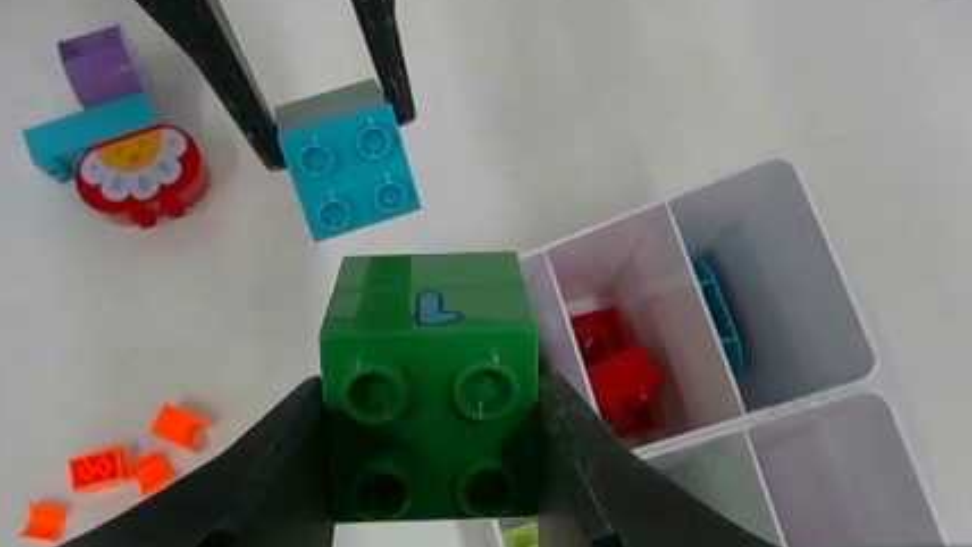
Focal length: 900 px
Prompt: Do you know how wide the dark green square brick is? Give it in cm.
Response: 3.2

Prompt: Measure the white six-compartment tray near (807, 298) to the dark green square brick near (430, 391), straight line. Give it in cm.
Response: 27.5

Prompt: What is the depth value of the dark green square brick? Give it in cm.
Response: 13.0

